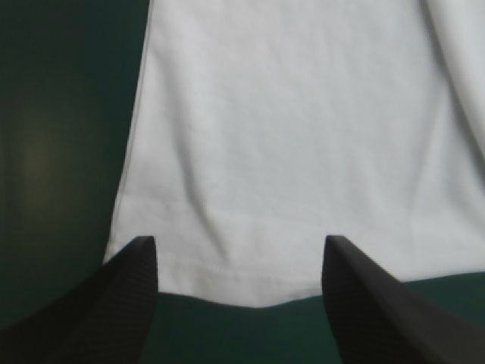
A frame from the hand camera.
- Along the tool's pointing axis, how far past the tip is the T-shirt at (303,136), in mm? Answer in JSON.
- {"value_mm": 98}
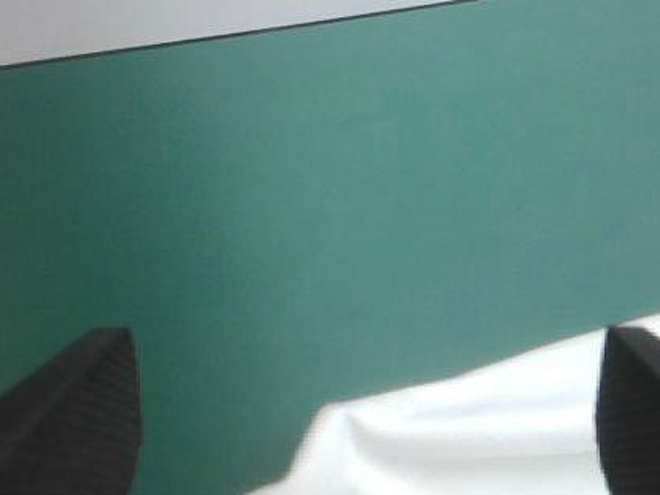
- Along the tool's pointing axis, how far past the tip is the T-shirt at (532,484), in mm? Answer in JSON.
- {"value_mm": 91}
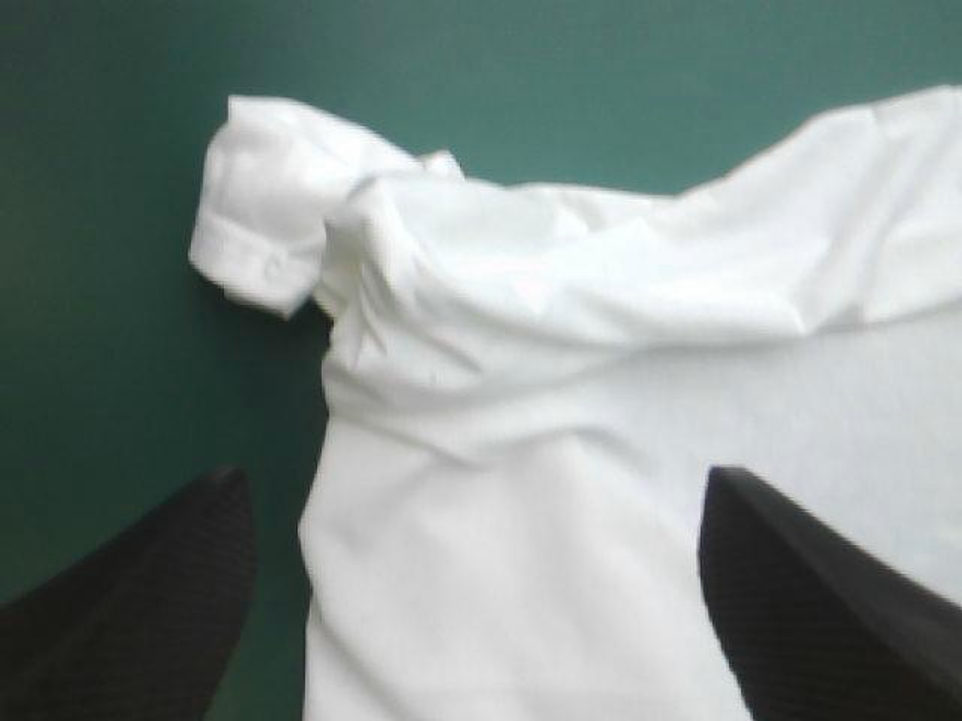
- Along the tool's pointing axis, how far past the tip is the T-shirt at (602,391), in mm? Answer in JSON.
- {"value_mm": 185}
